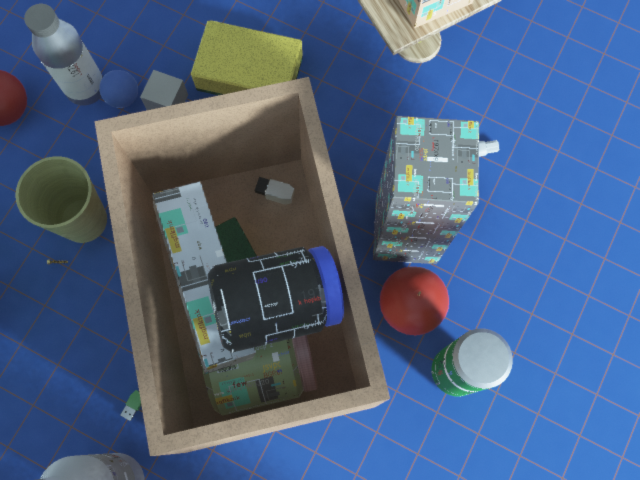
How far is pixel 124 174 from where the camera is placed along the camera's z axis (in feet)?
2.23

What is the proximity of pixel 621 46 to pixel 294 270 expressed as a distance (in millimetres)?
537

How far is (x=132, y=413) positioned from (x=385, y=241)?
12.43 inches

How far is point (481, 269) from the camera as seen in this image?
0.81 metres

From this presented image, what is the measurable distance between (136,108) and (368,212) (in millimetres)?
297

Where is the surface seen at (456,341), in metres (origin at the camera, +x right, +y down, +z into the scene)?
(0.123, 0.092, 0.662)

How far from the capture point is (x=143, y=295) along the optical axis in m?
0.64

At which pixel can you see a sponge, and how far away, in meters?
(243,59), 0.829 meters

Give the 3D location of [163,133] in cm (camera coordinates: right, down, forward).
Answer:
(-14.8, -10.1, 69.1)

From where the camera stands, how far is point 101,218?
2.585 feet

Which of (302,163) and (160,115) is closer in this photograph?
(160,115)

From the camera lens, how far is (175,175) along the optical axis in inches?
31.32

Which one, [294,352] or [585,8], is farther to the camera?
[585,8]

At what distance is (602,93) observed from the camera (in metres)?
0.86

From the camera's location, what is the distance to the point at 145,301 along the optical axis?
2.115ft

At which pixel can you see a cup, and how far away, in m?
(61, 199), 0.801 m

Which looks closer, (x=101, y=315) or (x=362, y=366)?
(x=362, y=366)

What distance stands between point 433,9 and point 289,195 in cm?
24.6

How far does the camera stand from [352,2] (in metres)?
0.89
